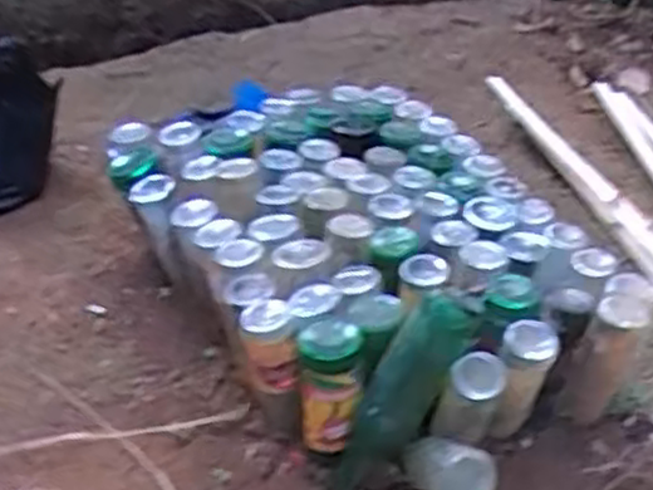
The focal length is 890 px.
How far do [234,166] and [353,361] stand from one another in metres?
0.415

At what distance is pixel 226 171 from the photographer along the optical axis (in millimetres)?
1268

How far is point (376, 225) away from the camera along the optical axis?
3.886 ft

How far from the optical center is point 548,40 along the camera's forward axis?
2.259 metres

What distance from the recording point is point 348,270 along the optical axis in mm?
1119

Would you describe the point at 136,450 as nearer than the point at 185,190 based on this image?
Yes

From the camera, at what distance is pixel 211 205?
48.54 inches

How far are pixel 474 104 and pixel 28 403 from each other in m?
1.130

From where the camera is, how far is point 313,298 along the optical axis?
1.061m

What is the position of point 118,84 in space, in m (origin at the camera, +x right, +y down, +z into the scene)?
(-0.485, -0.375, 2.119)

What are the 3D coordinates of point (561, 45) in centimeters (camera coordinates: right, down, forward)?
(58.2, -49.3, 217.2)

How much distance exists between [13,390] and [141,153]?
14.75 inches

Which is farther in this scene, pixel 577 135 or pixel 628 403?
pixel 577 135

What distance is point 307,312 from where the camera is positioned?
104.4cm

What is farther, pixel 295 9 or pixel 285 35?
pixel 295 9

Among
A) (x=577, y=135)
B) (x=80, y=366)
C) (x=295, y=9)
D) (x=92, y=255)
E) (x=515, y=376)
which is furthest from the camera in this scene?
(x=295, y=9)

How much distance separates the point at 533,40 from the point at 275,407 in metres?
1.532

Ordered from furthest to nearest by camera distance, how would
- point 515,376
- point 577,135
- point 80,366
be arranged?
point 577,135 → point 80,366 → point 515,376

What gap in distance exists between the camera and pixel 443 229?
3.845 feet

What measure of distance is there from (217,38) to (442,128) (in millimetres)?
1050

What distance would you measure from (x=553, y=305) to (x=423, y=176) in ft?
1.042

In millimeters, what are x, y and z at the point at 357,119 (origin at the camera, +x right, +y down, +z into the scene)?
(50, -201, 1431)

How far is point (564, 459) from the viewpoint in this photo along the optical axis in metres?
1.082
